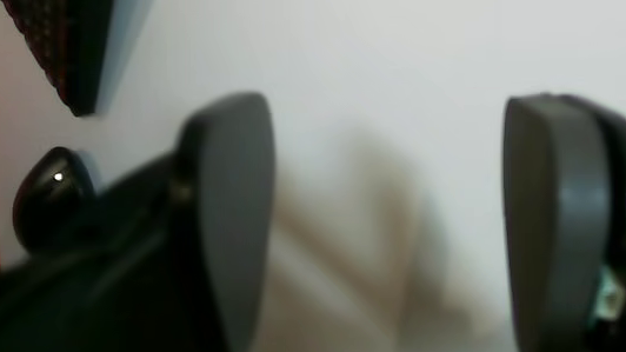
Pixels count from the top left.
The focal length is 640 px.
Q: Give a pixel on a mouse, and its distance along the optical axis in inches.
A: (x=51, y=183), 19.9 in
